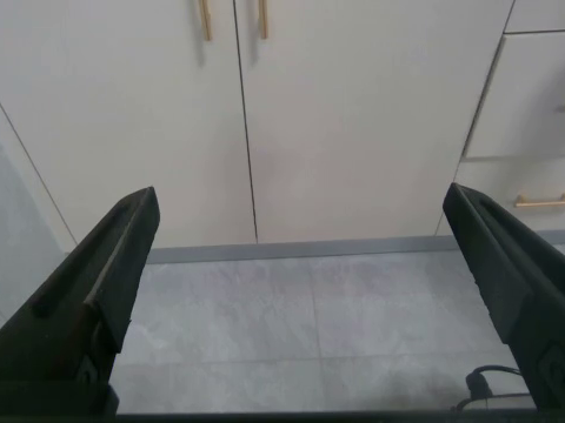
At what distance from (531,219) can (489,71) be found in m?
0.422

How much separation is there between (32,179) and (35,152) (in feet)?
0.218

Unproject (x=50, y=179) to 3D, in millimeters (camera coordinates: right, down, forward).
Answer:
(-447, -62, 712)

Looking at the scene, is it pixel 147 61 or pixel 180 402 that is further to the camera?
pixel 180 402

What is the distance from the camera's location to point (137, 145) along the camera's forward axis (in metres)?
0.677

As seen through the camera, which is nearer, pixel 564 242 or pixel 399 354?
pixel 399 354

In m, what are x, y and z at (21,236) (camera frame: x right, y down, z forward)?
(-0.494, 0.048, 0.697)

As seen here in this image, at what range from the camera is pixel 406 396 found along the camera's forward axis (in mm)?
722

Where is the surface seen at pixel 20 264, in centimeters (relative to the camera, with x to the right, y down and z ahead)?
(-49.0, 10.0, 68.8)

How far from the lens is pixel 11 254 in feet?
2.171

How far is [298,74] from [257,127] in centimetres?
11.7

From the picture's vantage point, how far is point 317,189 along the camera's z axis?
777 millimetres

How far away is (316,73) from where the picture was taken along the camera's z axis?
0.609m

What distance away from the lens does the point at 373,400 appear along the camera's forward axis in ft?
2.353

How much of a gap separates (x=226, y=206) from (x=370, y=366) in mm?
441

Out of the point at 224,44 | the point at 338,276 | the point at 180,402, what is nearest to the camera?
the point at 224,44

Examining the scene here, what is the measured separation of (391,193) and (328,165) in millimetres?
159

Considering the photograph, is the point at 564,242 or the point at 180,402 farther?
the point at 564,242

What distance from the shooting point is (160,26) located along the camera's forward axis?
544mm

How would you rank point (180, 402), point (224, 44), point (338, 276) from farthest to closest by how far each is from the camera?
point (338, 276) → point (180, 402) → point (224, 44)

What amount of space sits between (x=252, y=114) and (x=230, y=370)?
0.510m

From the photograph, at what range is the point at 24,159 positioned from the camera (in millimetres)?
676

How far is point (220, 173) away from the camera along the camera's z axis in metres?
0.733
